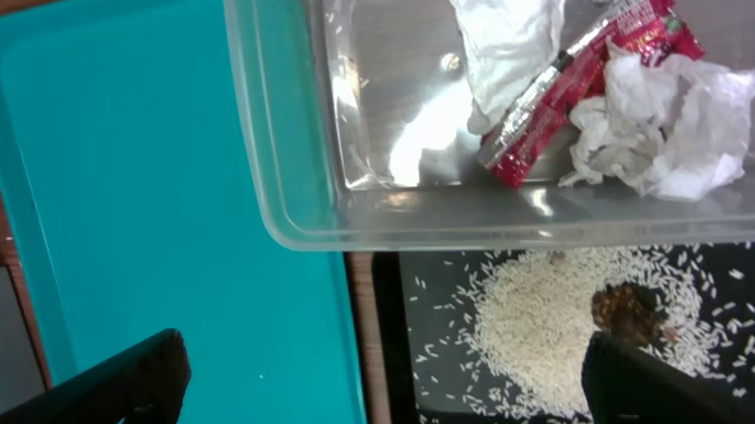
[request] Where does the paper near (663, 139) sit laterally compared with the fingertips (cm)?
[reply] Right 13.2 centimeters
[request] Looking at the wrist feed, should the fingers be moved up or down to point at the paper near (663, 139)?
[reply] Up
